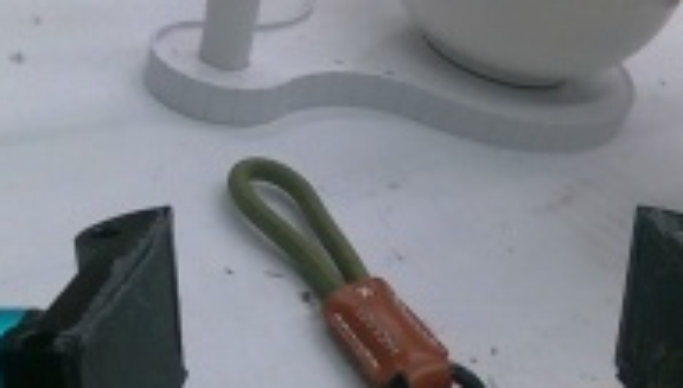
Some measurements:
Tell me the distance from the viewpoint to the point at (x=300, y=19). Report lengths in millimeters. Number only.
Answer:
361
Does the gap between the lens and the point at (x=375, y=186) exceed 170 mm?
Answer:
Yes.
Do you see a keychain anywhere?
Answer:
Yes.
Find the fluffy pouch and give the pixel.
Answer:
Not found.
